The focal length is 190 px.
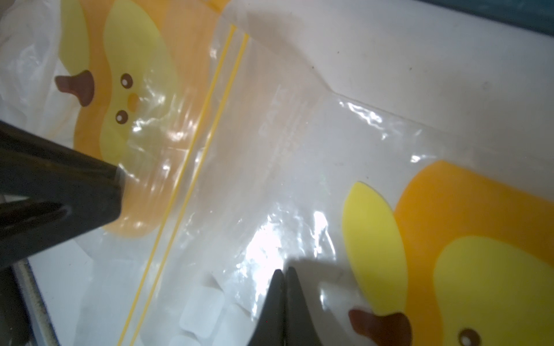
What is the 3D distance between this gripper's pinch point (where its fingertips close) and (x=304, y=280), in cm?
1.1

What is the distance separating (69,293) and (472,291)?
0.25 meters

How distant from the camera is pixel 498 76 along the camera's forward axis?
0.08 m

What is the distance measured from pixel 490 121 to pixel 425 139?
24 millimetres

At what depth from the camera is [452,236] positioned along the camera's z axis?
80mm

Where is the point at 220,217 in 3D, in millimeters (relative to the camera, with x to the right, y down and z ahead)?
(-35, 26, 112)

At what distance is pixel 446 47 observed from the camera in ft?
0.29

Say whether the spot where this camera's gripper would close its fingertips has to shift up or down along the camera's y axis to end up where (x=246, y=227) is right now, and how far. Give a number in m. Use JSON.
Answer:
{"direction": "up", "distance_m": 0.021}

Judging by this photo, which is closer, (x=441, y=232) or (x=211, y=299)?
(x=441, y=232)

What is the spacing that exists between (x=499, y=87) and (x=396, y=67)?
0.04 metres

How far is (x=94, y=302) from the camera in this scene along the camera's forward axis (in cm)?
13.6

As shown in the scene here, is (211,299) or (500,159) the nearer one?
(500,159)

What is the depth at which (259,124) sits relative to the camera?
10.7 centimetres

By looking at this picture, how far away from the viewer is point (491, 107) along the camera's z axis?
0.08 meters

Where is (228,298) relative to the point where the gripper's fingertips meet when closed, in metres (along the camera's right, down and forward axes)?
(-0.030, 0.016, 0.012)

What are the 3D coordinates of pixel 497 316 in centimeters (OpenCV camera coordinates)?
(8.2, 5.2, 7.3)

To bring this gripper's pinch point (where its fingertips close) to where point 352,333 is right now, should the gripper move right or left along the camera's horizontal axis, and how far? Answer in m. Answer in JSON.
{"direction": "right", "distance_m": 0.031}

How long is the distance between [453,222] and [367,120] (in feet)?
0.18

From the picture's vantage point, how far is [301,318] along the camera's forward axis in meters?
0.07

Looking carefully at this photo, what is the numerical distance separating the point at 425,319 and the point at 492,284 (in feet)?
0.09

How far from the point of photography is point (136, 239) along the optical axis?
0.423 ft

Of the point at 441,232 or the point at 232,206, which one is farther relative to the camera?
the point at 232,206

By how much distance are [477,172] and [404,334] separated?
70 millimetres

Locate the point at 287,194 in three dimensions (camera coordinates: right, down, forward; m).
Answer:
(0.003, 0.012, 0.102)

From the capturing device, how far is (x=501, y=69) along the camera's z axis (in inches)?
3.20
